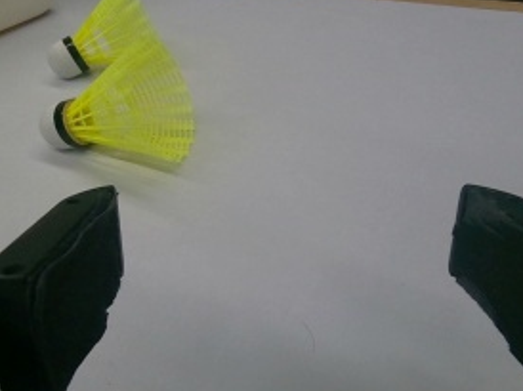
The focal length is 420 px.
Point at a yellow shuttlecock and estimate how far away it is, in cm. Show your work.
Location: (130, 117)
Edges: (95, 80), (157, 159)
Size in the image = sqrt((157 - 95)^2 + (159 - 80)^2) = 100 px
Physical size: about 5.3 cm
Distance from the camera = focal length * physical size / size in the image = 420 * 5.3 / 100 = 22.3 cm
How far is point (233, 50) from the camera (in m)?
0.33
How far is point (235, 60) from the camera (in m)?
0.32
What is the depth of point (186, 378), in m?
0.14
